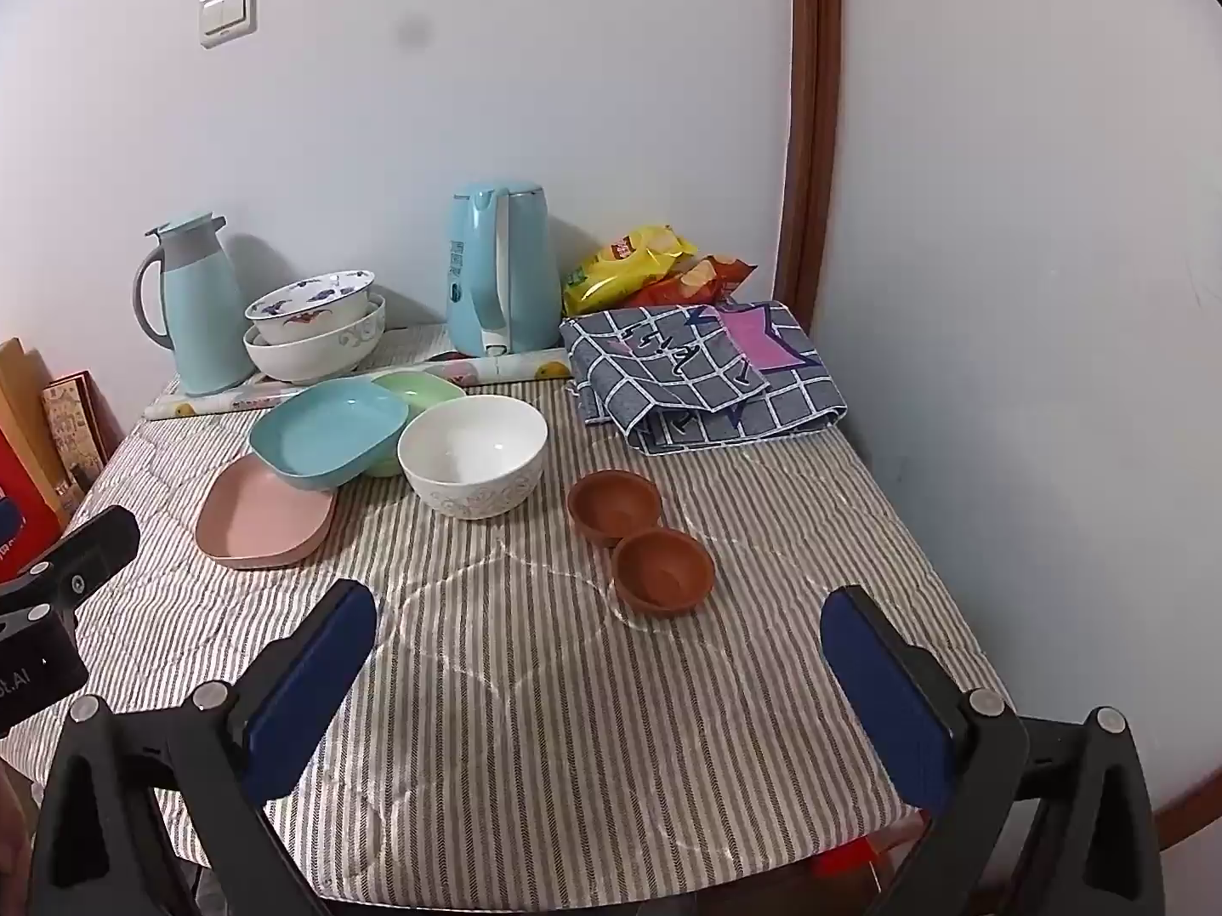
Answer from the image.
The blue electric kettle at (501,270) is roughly 127 millimetres across.
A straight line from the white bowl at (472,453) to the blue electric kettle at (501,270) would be 217 millimetres long.
